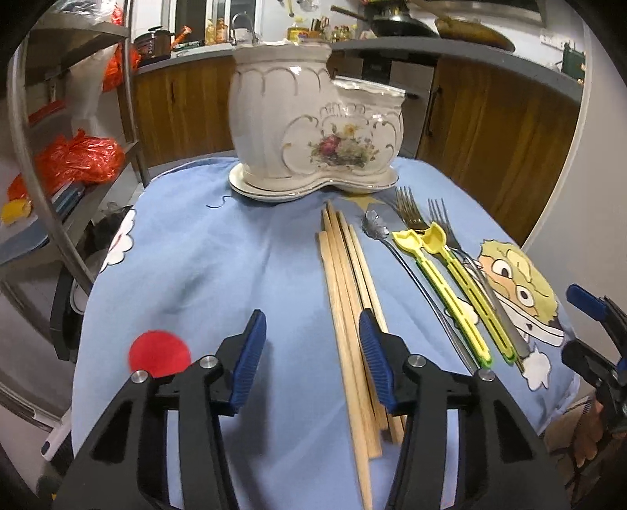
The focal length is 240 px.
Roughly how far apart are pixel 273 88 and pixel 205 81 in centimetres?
140.8

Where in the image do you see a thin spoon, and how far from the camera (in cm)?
(396, 251), 19.0 cm

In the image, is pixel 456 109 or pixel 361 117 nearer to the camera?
pixel 361 117

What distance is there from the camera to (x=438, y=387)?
6.1 centimetres

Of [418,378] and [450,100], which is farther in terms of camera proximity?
[450,100]

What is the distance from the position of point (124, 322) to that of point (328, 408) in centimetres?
13.2

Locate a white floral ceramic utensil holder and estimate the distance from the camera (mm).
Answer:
[314, 130], 175 mm

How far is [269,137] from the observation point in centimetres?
17.0

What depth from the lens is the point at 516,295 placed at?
6.46 inches

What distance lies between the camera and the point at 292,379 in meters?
0.115

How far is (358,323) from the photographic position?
0.423 feet

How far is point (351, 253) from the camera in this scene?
183mm

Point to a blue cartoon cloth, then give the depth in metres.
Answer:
[220, 267], 0.162 metres

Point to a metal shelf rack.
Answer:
(39,192)

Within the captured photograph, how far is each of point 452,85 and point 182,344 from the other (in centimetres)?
70.2

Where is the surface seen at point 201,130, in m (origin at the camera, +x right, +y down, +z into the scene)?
(-0.687, -0.799, 1.253)

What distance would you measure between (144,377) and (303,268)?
127mm

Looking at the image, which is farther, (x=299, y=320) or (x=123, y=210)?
(x=123, y=210)

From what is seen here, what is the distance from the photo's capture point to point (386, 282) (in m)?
0.169

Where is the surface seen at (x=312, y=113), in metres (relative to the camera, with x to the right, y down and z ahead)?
(0.002, -0.112, 0.164)

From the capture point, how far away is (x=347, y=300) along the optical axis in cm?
15.2
